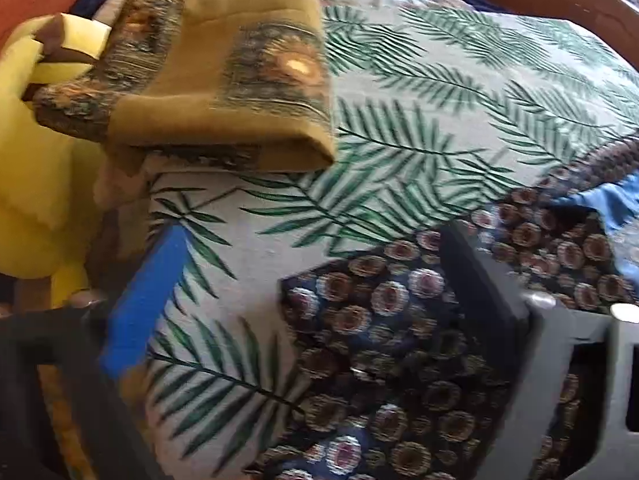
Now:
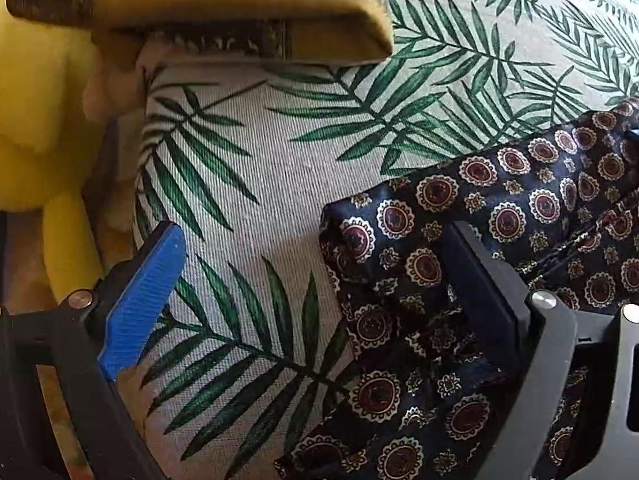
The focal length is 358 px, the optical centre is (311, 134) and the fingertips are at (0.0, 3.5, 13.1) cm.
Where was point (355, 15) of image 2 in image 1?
[304, 139]
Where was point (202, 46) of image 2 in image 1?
[190, 161]
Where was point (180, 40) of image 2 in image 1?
[173, 157]
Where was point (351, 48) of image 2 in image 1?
[304, 161]
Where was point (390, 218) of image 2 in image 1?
[331, 285]
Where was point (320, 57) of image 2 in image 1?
[281, 168]
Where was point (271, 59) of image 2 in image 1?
[243, 170]
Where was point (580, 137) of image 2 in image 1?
[501, 213]
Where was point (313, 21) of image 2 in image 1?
[272, 145]
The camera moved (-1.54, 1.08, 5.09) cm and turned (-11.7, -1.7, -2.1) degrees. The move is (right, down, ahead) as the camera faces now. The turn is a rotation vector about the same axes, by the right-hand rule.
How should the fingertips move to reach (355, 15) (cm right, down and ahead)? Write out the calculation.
Same point in image 1: (304, 139)
Lens distortion: too large to triangulate
Depth by eye ≈ 13.7 cm
Right of the camera ≈ 1.8 cm
Down from the camera ≈ -4.7 cm
From the fingertips = (right, down, depth) - fingertips = (1.8, -4.7, 13.7) - (0.0, 3.5, 13.1) = (1.8, -8.2, 0.6) cm
Between the fingers? no
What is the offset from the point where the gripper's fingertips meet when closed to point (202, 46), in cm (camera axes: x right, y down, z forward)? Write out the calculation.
Same point in image 1: (190, 161)
Lens distortion: too large to triangulate
Depth by eye ≈ 14.7 cm
Right of the camera ≈ -4.7 cm
Down from the camera ≈ -3.8 cm
From the fingertips = (right, down, depth) - fingertips = (-4.7, -3.8, 14.7) - (0.0, 3.5, 13.1) = (-4.7, -7.3, 1.6) cm
Between the fingers? no
